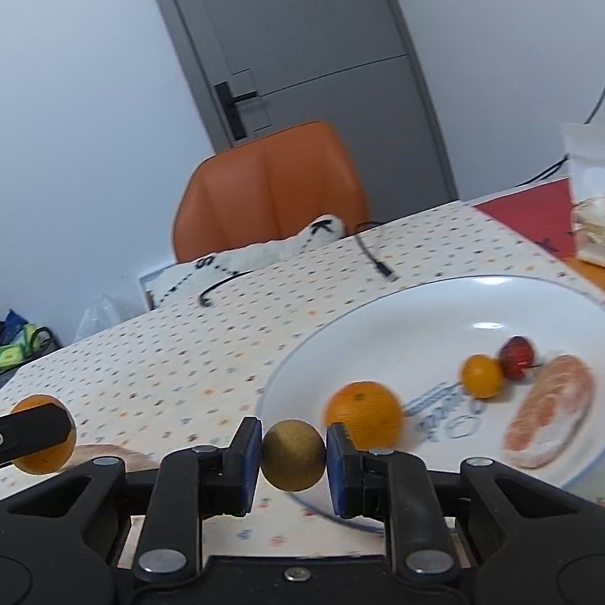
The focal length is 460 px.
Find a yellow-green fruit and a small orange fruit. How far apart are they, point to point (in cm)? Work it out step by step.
Yellow-green fruit: pixel (292, 451), depth ≈ 12.7 cm
Small orange fruit: pixel (367, 407), depth ≈ 22.5 cm
Offset across the image ≈ 3.7 cm
Depth offset = 22.5 - 12.7 = 9.8 cm
Distance = sqrt(offset across the image^2 + depth offset^2) = sqrt(3.7^2 + 9.8^2) = 10.5 cm
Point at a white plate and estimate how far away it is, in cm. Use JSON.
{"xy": [407, 341], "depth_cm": 30.6}
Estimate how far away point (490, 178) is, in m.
1.440
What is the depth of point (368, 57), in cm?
156.9
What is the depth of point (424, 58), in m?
1.515
